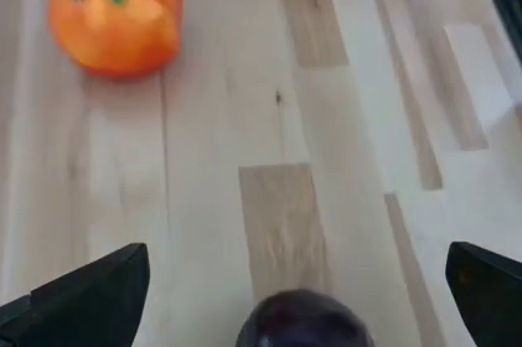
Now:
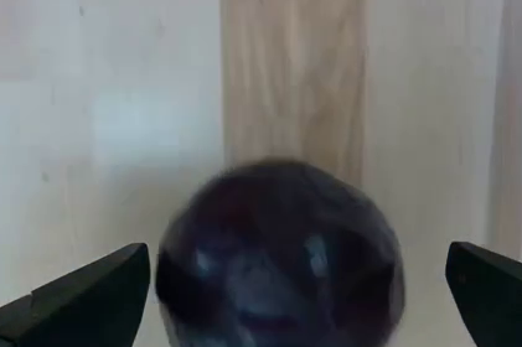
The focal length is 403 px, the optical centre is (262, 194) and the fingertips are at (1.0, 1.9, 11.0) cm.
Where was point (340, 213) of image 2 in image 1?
[337, 308]
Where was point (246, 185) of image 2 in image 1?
[280, 296]
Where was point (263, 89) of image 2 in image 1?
[272, 260]
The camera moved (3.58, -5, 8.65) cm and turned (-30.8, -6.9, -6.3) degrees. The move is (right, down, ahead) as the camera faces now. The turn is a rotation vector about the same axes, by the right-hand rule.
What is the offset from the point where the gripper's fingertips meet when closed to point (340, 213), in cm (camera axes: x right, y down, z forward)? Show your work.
Match in image 1: (337, 308)
Lens distortion: small
With the camera's turn undone = (337, 308) rotated by (30.8, 6.9, 6.3) degrees = (388, 97)
Parallax in y = 97 − 213 = -116 px
Pixels from centre = 97 − 194 = -97 px
Depth = (focal length × move down − pixels from centre × move ahead) / parallax = (403 × (-5) − (-97) × 8.65) / (-116) = (-2015 − (-839.05)) / (-116) = -1175.95 / (-116) = 10.1 cm
Right of the camera = (x − centre x) × depth / focal length = (340 − 262) × 10.1 / 403 = 2.0 cm
Down from the camera = (y − centre y) × depth / focal length = (213 − 194) × 10.1 / 403 = 0.5 cm
From the fingertips = (right, down, depth) − fingertips = (2.0, 0.5, 10.1) − (1.0, 1.9, 11.0) = (1.0, -1.4, -0.9) cm
Between the fingers? maybe
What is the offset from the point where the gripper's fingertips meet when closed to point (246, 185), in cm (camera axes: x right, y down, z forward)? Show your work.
Match in image 1: (280, 296)
Lens distortion: small
With the camera's turn undone = (280, 296) rotated by (30.8, 6.9, 6.3) degrees = (331, 78)
Parallax in y = 78 − 185 = -107 px
Pixels from centre = 78 − 194 = -116 px
Depth = (focal length × move down − pixels from centre × move ahead) / parallax = (403 × (-5) − (-116) × 8.65) / (-107) = (-2015 − (-1003.4)) / (-107) = -1011.6 / (-107) = 9.5 cm
Right of the camera = (x − centre x) × depth / focal length = (246 − 262) × 9.5 / 403 = -0.4 cm
Down from the camera = (y − centre y) × depth / focal length = (185 − 194) × 9.5 / 403 = -0.2 cm
From the fingertips = (right, down, depth) − fingertips = (-0.4, -0.2, 9.5) − (1.0, 1.9, 11.0) = (-1.4, -2.1, -1.5) cm
Between the fingers? no
